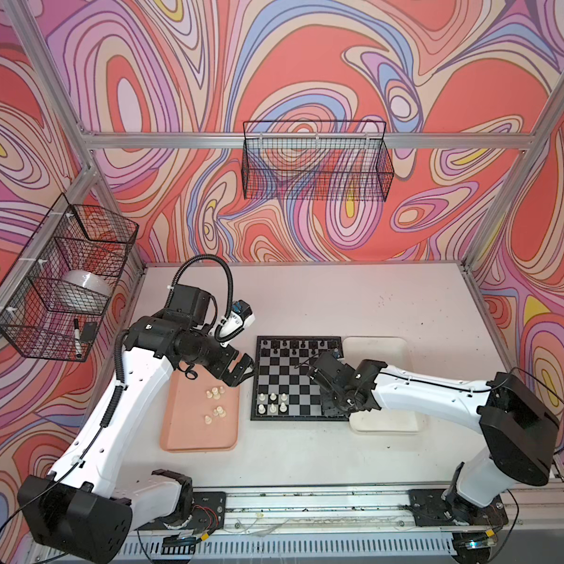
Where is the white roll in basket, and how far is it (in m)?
(76, 290), 0.706 m
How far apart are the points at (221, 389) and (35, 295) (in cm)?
46.9
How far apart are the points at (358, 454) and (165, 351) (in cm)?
57.0
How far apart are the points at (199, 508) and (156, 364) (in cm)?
44.9
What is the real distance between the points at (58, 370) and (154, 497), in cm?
46.9
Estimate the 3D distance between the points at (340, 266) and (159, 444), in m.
0.817
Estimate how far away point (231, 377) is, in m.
0.655
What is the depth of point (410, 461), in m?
0.832
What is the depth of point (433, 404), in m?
0.521
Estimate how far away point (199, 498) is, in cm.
75.7
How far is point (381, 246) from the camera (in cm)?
123.9
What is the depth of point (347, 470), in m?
0.801
